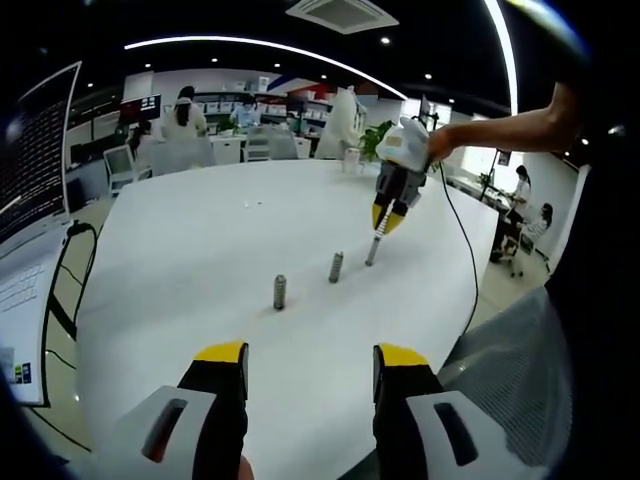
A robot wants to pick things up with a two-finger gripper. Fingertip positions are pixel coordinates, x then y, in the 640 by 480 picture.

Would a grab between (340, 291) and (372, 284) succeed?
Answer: No

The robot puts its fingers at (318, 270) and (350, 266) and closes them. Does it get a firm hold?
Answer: Yes

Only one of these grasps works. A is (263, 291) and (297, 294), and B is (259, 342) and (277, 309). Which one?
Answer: A

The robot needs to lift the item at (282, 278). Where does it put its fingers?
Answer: [[271, 289], [289, 298]]

